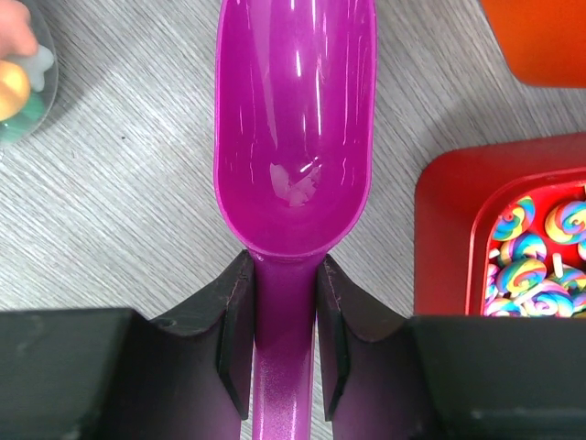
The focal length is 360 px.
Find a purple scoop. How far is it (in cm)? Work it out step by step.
Position in the image: (295, 137)
Edge pixels: (224, 218), (357, 220)
Size in the image = sqrt((357 - 224)**2 + (220 - 218)**2) = 133 px
Physical size ~ 4.4 cm
Distance = focal length * physical size / size in the image = 360 * 4.4 / 133 = 11.9 cm
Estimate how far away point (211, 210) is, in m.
0.176
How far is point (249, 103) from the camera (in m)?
0.122
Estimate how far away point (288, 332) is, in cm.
12.5
